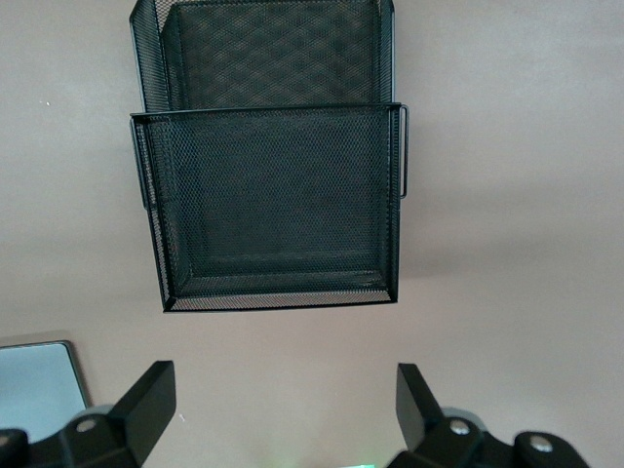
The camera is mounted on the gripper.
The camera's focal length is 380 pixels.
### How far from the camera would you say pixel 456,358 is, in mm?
Approximately 590 millimeters.

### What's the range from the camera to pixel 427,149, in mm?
That's 502 millimeters.

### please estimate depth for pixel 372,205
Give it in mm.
476 millimeters from the camera.

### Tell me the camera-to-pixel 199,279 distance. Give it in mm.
458 millimeters or so.

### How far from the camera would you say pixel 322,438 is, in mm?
Somewhere near 628 millimeters.

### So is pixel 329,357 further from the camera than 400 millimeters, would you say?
yep

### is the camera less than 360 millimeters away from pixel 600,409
nope

